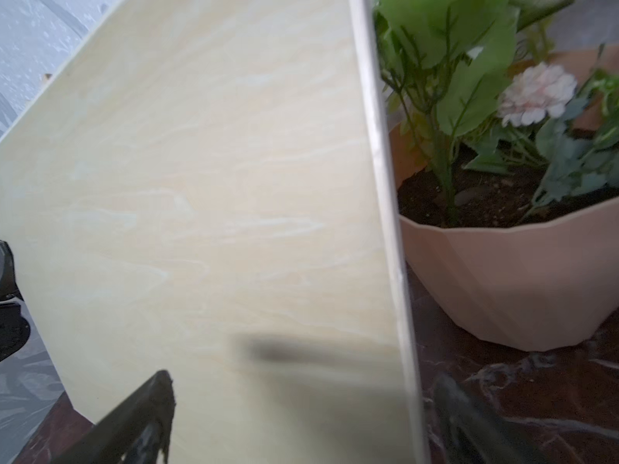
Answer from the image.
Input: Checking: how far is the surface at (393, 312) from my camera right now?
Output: 8 cm.
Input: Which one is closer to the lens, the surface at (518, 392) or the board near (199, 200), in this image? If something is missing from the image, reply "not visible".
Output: The board near (199, 200).
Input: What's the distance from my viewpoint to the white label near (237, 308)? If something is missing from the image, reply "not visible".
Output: not visible
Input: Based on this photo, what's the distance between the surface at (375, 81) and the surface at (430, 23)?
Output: 12 cm.
